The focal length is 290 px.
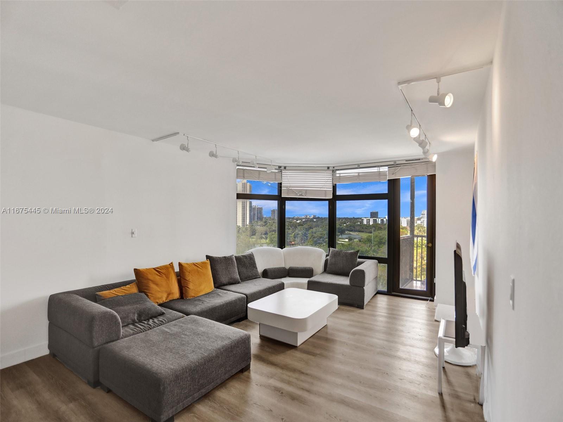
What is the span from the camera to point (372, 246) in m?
5.91

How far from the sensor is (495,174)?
1884mm

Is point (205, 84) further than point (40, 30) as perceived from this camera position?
Yes

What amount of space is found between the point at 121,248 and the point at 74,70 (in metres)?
2.26

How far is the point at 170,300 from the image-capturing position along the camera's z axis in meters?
3.79

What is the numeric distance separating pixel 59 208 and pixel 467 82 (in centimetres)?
409

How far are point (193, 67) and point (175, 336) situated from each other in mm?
2283

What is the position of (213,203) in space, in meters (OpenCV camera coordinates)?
(-1.19, -0.14, 5.09)

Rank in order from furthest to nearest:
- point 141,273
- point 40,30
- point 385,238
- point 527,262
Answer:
point 385,238 > point 141,273 > point 40,30 > point 527,262

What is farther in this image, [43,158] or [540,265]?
[43,158]

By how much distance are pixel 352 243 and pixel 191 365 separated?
14.6 ft

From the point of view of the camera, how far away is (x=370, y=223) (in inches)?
234

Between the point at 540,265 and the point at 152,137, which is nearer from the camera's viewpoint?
the point at 540,265

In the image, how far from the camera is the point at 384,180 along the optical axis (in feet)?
18.5

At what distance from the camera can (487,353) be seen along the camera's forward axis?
7.70 ft

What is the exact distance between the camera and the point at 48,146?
3.11m

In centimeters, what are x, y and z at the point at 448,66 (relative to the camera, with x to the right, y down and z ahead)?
(115, -100, 203)

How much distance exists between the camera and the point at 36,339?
3031mm

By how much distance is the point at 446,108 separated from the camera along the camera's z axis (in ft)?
9.34

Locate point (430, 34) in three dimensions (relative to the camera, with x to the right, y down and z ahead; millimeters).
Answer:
(855, -1013, 1688)

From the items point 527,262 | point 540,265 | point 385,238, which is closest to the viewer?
point 540,265

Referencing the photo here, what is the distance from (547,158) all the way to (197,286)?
3.93 metres

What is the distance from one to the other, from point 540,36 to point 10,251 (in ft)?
13.2
